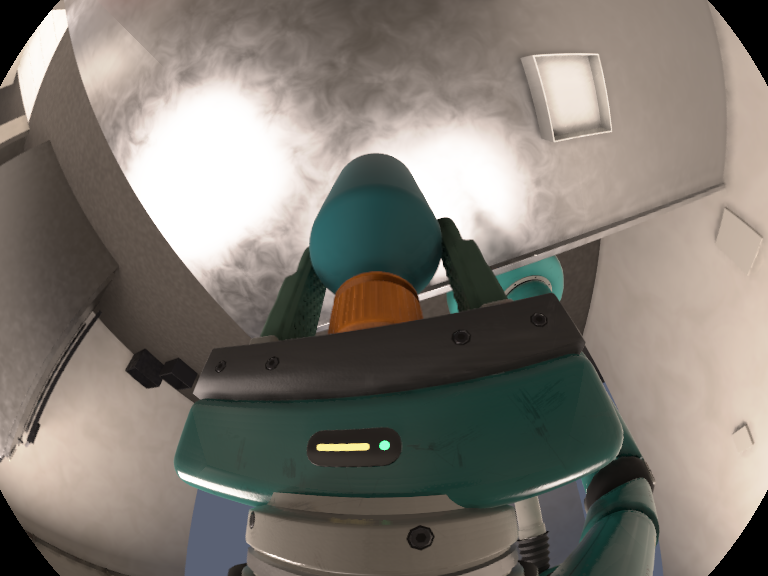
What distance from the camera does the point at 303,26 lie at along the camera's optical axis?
25.4 centimetres

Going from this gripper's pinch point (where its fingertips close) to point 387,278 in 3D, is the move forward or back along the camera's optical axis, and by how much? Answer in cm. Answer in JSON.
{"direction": "back", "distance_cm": 6.4}

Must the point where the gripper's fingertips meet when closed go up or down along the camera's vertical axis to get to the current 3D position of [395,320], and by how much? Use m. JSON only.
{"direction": "down", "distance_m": 0.034}

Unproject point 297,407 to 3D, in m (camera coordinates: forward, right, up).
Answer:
(0.053, -0.020, -0.027)

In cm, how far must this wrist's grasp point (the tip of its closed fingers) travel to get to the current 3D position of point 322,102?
35.5

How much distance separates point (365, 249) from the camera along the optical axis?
3.84 inches

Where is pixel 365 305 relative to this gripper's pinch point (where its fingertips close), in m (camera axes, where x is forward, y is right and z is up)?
(-0.077, -0.003, -0.030)

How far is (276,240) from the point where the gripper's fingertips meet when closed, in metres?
0.427

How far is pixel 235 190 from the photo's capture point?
433 mm

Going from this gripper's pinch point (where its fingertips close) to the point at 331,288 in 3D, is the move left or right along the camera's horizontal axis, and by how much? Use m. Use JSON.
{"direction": "left", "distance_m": 0.021}

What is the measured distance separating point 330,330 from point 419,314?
28 mm

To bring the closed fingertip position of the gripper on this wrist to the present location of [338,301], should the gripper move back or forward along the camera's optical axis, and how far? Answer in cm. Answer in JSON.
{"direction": "back", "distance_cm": 6.8}

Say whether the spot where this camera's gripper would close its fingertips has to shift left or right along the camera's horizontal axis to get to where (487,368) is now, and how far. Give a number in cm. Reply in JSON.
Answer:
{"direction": "right", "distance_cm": 2.5}

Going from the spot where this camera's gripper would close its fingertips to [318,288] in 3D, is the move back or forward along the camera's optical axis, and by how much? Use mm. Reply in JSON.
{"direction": "back", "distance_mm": 19}

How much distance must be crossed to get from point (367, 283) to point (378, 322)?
17mm

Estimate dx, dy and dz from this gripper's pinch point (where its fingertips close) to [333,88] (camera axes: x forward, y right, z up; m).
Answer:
(0.181, -0.079, 0.298)

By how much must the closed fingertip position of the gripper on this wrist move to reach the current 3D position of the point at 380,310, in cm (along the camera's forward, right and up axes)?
(-7.9, 0.2, -3.1)

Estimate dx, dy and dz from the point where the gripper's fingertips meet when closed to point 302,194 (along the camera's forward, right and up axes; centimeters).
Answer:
(29.9, -14.9, 14.9)

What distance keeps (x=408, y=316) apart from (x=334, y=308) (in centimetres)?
2.5

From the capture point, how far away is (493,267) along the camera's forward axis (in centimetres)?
54.8
